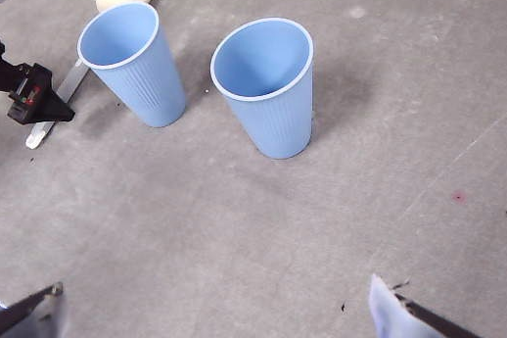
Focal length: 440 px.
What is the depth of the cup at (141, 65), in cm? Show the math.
Physical span ≈ 7.0 cm
Endpoints: (101, 79), (171, 55)
Span in the image = √((171 - 101)² + (79 - 55)²) = 74 px
Distance from the camera = focal length · physical span / span in the image = 440 · 7.0 / 74 = 41.6 cm
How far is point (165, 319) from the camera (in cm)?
39.3
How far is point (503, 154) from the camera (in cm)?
36.8
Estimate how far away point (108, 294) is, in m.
0.42
